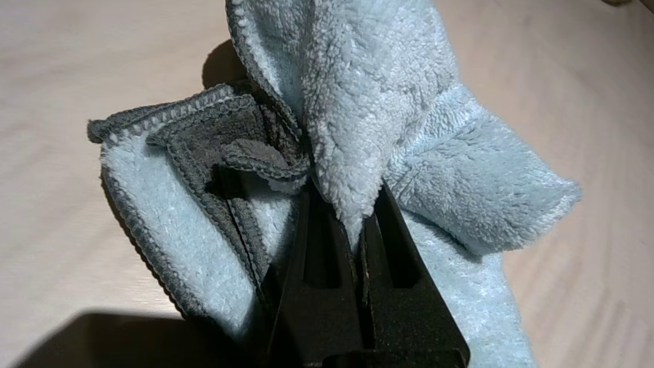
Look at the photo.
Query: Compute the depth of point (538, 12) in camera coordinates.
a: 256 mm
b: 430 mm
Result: a
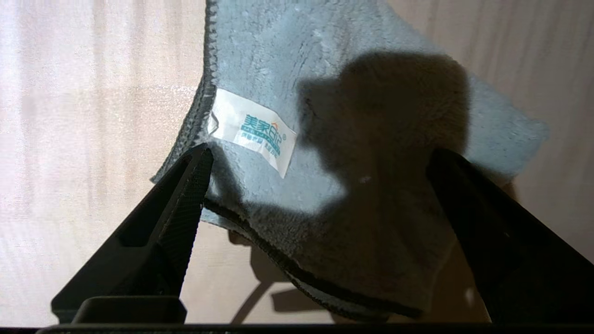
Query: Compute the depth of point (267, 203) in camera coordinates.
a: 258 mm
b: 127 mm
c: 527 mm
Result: b
